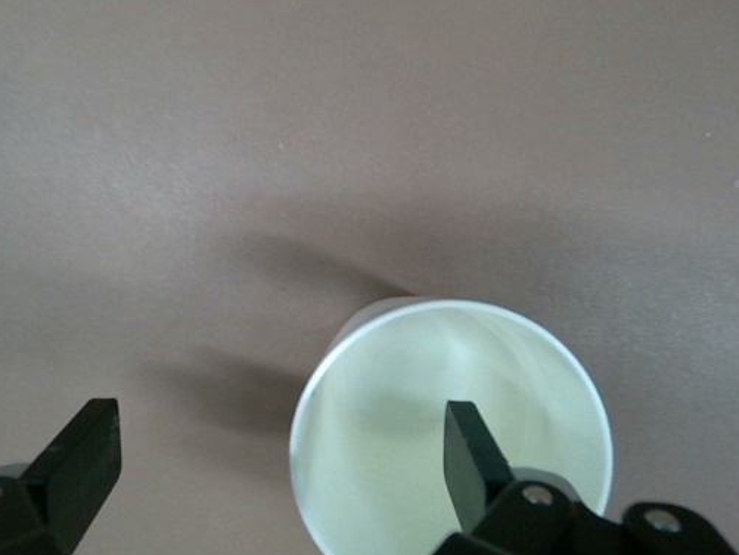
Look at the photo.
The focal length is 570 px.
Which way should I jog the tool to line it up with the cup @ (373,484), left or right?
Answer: Right
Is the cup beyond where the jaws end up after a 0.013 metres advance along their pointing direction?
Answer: Yep
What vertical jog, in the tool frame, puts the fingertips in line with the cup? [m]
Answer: 0.034 metres down
